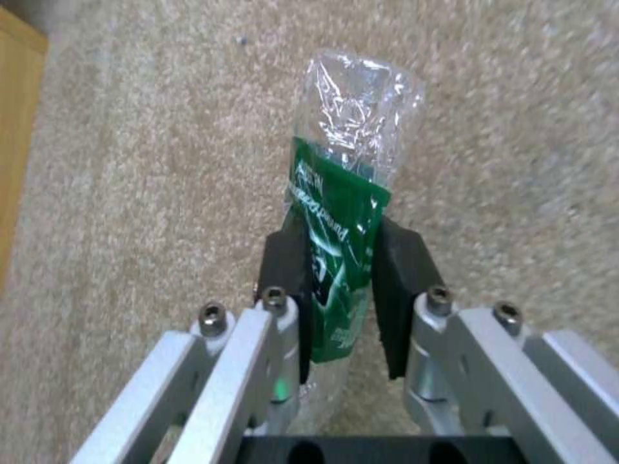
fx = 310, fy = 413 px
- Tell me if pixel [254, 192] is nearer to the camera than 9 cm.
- no
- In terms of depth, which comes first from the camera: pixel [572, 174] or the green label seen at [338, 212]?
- the green label seen at [338, 212]
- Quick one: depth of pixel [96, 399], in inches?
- 9.3 in
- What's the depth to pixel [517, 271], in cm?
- 13.8 cm
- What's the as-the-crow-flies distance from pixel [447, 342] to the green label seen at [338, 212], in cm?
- 4.8 cm
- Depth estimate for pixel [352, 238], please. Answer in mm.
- 111 mm
